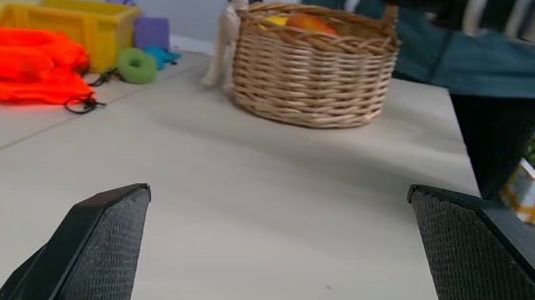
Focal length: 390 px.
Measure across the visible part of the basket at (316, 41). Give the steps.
Physical size ≈ 20.7 cm
Opposite edges: (225, 14), (394, 65)
Size in the image = √((394 - 225)² + (65 - 14)²) = 177 px
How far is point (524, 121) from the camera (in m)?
0.79
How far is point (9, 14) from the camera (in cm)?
47.1
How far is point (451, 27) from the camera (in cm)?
34.3
